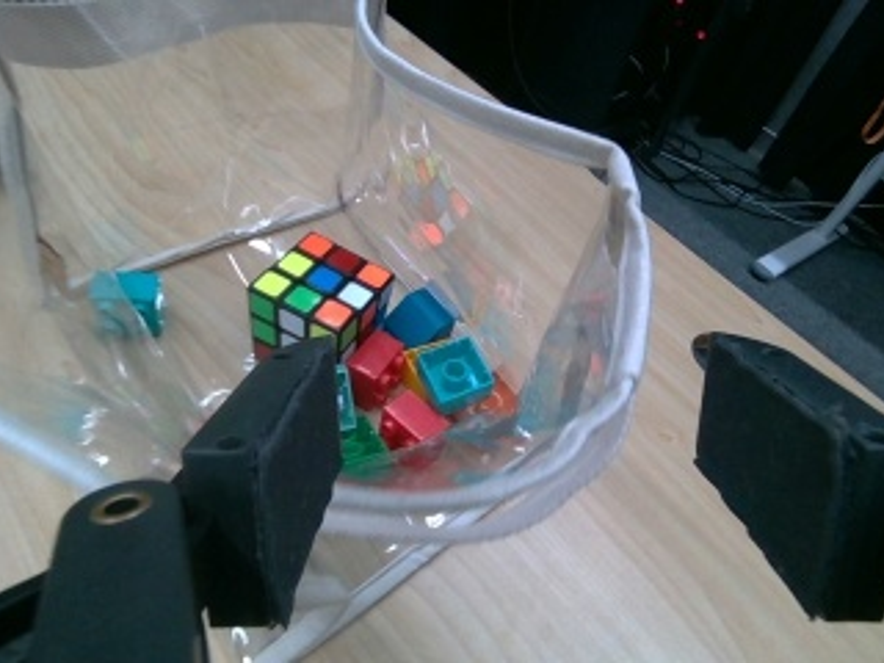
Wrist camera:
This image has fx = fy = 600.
Test: the teal toy brick at pixel 454,374 width greater than 6.1 cm?
Answer: No.
Tell me how far into the scene the colourful puzzle cube at pixel 321,294 sits, measured from the camera.
Answer: 31 cm.
Let me know the depth of the teal toy brick at pixel 454,374.
Answer: 32 cm.
